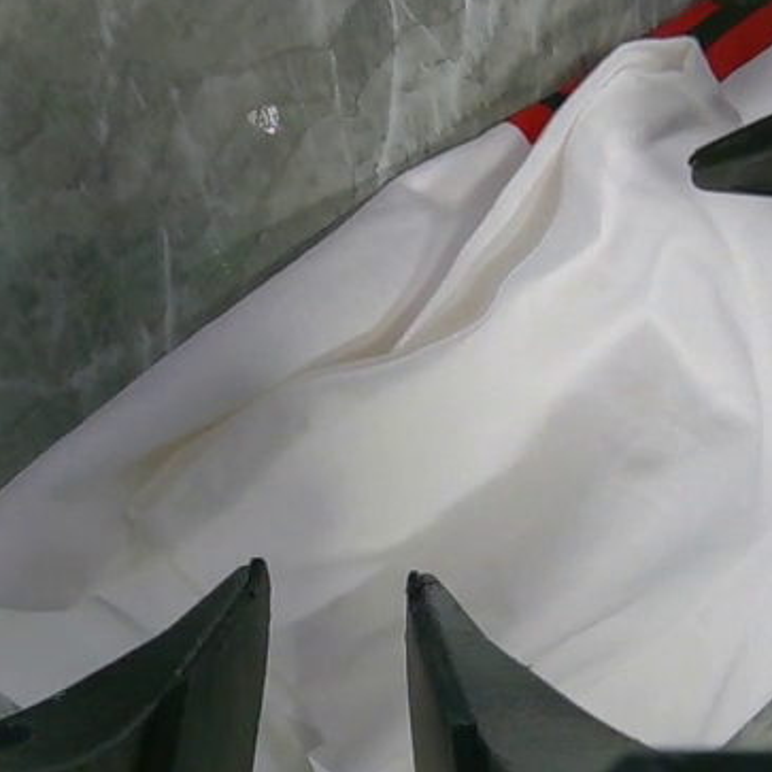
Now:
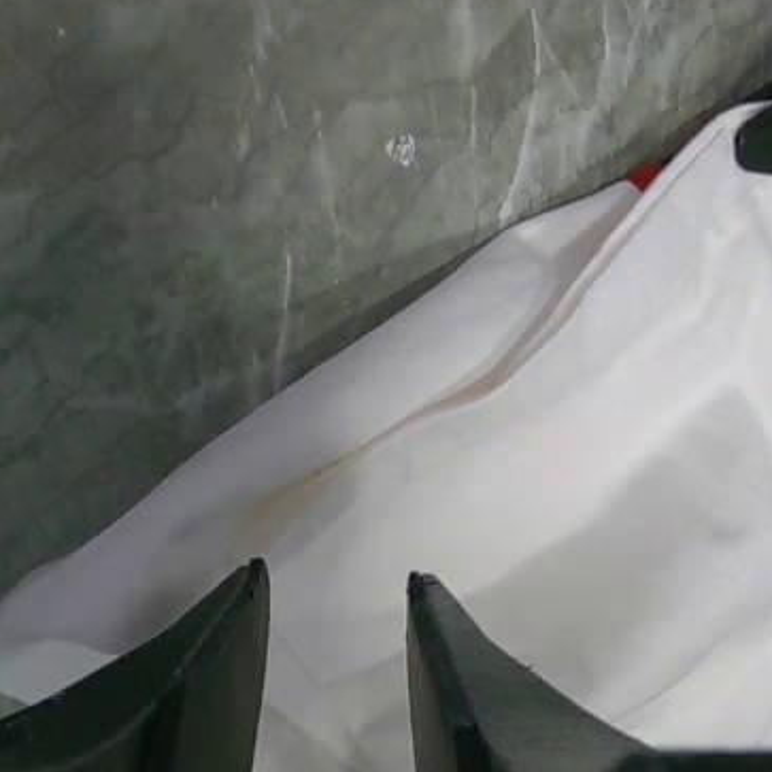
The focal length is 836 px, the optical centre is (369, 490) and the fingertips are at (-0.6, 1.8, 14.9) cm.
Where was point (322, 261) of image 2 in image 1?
[200, 233]
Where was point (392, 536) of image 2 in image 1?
[298, 487]
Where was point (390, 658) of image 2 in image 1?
[320, 609]
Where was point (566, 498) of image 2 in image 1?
[483, 441]
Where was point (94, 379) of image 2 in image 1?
out of view
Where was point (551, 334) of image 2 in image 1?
[450, 290]
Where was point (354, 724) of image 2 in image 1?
[290, 674]
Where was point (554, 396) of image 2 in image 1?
[451, 343]
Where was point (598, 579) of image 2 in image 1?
[519, 520]
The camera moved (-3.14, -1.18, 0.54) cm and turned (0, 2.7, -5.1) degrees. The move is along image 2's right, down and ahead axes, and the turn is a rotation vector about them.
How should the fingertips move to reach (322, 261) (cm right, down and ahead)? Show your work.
Same point in image 1: (200, 233)
Lens distortion: small
Without the rotation = (200, 233) rotated by (0, -2.7, 5.1) degrees = (183, 214)
Shift in x = 183 - 322 = -139 px
Pixels from centre = 183 - 369 = -186 px
Depth = (focal length × move right - pixels from centre × move ahead) / shift = (836 × (-3.14) - (-186) × 0.54) / (-139) = (-2625.04 - (-100.44)) / (-139) = -2524.6 / (-139) = 18.2 cm
Right of the camera = (x - centre x) × depth / focal length = (322 - 369) × 18.2 / 836 = -1.0 cm
Down from the camera = (y - centre y) × depth / focal length = (261 - 490) × 18.2 / 836 = -5.0 cm
Offset = (right, down, depth) - fingertips = (-1.0, -5.0, 18.2) - (-0.6, 1.8, 14.9) = (-0.4, -6.8, 3.3) cm
Is that point where the fingertips would close? no
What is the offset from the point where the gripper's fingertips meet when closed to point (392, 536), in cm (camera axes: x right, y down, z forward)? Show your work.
Same point in image 1: (298, 487)
Lens distortion: small
Without the rotation = (298, 487) rotated by (0, -2.7, 5.1) degrees = (259, 479)
Shift in x = 259 - 392 = -133 px
Pixels from centre = 259 - 369 = -110 px
Depth = (focal length × move right - pixels from centre × move ahead) / shift = (836 × (-3.14) - (-110) × 0.54) / (-133) = (-2625.04 - (-59.4)) / (-133) = -2565.64 / (-133) = 19.3 cm
Right of the camera = (x - centre x) × depth / focal length = (392 - 369) × 19.3 / 836 = 0.5 cm
Down from the camera = (y - centre y) × depth / focal length = (536 - 490) × 19.3 / 836 = 1.1 cm
Offset = (right, down, depth) - fingertips = (0.5, 1.1, 19.3) - (-0.6, 1.8, 14.9) = (1.1, -0.7, 4.4) cm
Is that point where the fingertips would close? no
